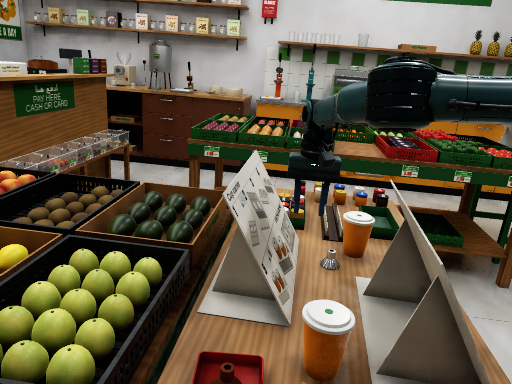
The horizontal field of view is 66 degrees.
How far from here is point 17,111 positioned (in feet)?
8.622

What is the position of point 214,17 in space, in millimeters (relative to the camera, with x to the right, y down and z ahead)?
(-511, -2147, 4818)

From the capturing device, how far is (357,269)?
1.040 metres

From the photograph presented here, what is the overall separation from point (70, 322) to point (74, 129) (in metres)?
3.027

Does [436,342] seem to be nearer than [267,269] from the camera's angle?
Yes

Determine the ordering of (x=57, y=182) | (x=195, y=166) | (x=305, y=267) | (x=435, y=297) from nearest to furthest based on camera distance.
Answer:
(x=435, y=297), (x=305, y=267), (x=57, y=182), (x=195, y=166)

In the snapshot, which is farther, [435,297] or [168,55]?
[168,55]

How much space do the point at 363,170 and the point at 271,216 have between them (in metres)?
1.592

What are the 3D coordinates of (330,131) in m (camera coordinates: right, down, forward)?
(0.155, -0.126, 0.815)

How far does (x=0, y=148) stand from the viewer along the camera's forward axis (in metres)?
2.514

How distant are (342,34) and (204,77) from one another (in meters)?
1.786

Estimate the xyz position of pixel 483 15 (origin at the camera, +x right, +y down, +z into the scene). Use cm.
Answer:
(259.1, -201.0, 446.0)

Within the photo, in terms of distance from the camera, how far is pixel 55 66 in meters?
4.952

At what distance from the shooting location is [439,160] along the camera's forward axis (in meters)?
2.380

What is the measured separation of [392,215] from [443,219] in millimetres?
1874

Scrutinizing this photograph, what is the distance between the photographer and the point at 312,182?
463.7cm

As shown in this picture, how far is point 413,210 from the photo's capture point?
3.260 m

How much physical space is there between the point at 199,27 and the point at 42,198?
13.045 ft

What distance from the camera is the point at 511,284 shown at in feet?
8.638

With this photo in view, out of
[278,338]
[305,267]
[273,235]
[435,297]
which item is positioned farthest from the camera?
[305,267]

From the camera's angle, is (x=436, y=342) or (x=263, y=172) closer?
(x=436, y=342)

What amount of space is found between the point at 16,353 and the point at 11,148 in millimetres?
2474

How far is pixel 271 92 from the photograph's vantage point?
5002mm
